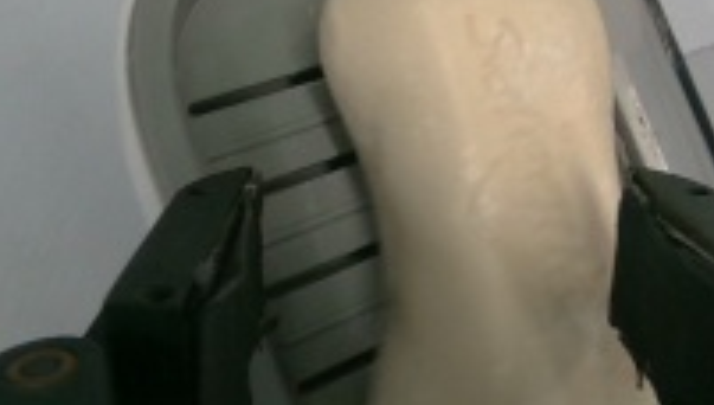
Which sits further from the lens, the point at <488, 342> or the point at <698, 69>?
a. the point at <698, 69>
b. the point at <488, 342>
a.
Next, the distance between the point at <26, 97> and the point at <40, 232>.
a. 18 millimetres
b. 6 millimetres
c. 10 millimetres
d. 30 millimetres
d.
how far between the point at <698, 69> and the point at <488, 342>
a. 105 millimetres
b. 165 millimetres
a.
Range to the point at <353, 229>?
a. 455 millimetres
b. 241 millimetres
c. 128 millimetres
c.
